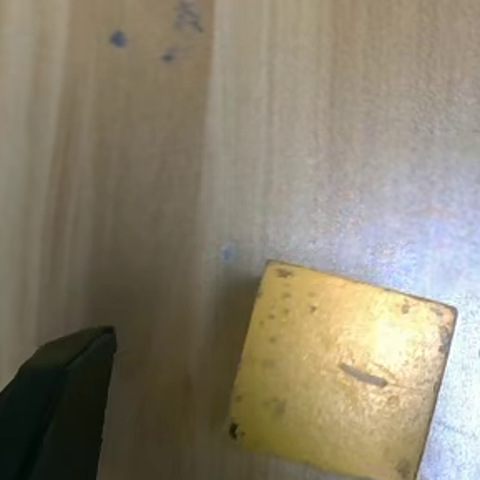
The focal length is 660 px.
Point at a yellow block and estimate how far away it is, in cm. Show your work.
Location: (344, 354)
Edge pixels: (242, 350), (434, 398)
Span in pixels = √((434 - 242)² + (398 - 350)²) = 198 px
Real span ≈ 3.6 cm
Depth = focal length × real span / span in pixels = 660 × 3.6 / 198 = 12.0 cm
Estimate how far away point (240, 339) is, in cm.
16.2
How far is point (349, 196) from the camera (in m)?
0.161
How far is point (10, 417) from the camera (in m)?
0.087
